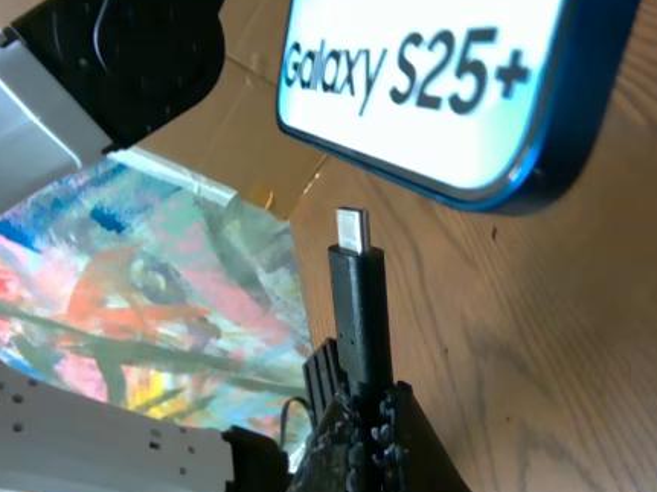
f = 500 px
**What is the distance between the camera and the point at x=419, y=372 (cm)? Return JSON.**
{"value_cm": 47.8}

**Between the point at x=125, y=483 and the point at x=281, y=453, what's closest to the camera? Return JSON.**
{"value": "point at x=125, y=483"}

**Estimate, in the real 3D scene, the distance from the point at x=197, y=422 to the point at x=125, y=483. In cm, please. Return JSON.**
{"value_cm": 98.6}

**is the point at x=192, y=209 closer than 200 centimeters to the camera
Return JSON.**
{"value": true}

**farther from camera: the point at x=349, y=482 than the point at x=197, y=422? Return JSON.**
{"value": false}

